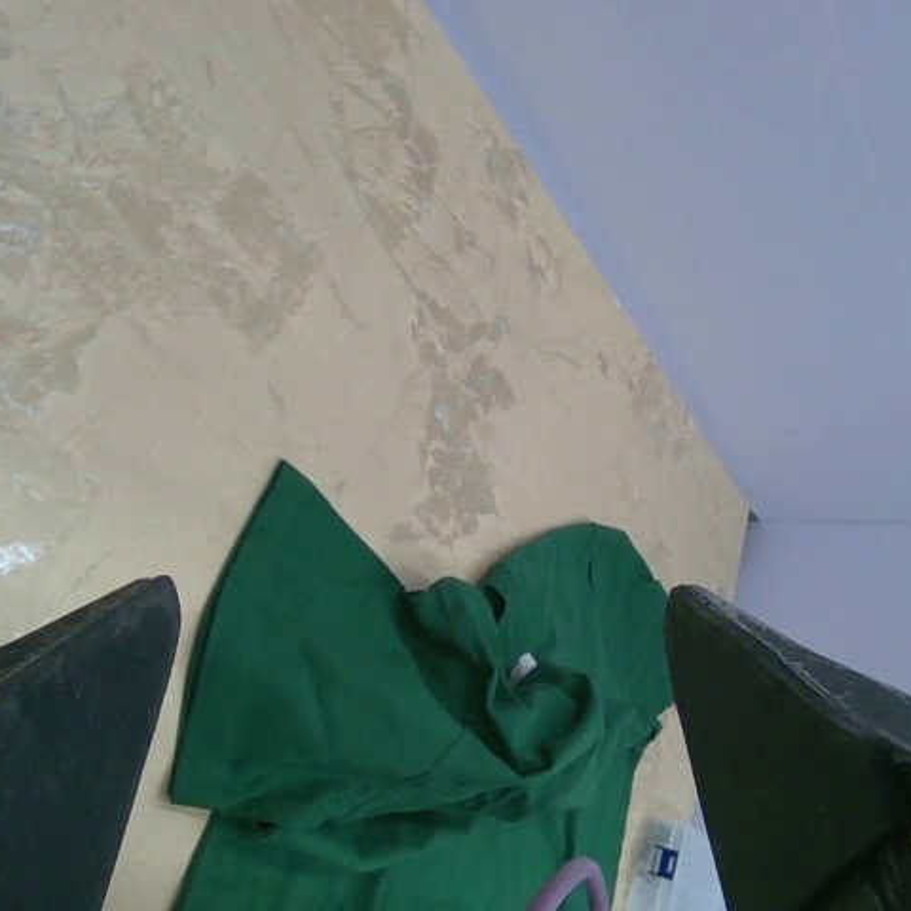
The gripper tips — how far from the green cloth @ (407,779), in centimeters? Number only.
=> 31.6
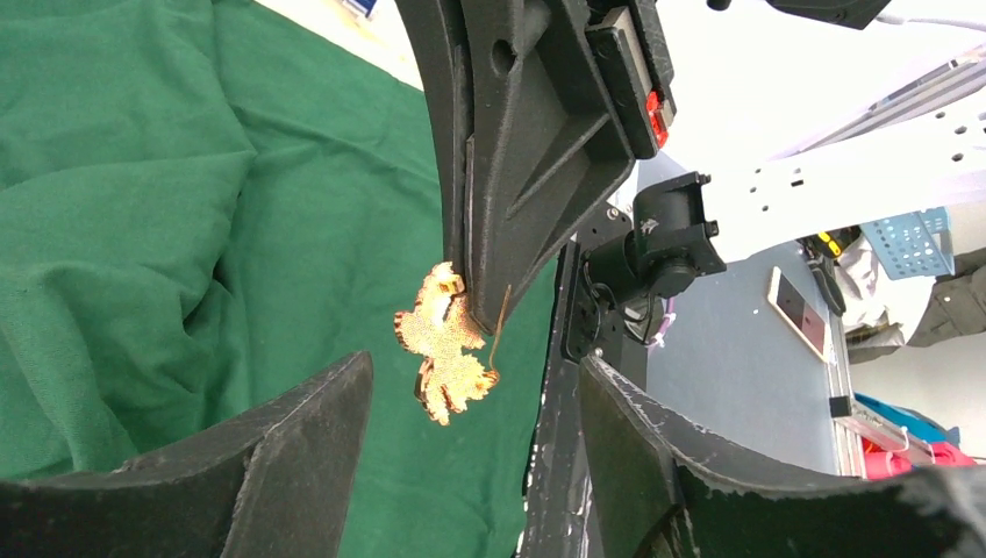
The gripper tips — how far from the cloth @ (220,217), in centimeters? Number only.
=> 19.6
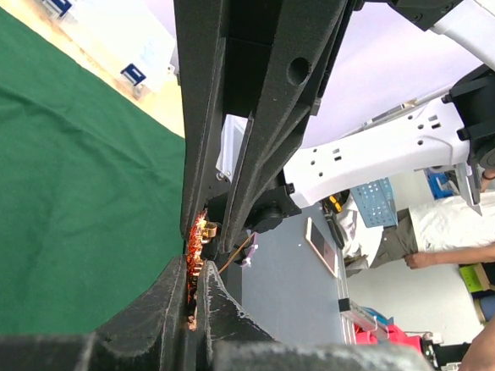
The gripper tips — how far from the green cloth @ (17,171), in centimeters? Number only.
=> 26.8
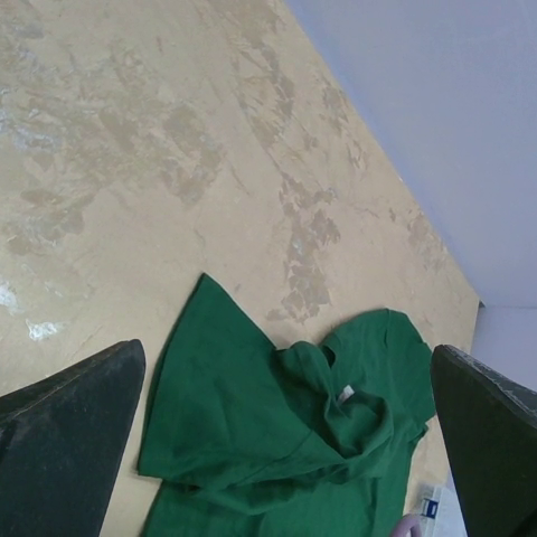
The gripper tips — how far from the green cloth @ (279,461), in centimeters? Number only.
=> 32.0
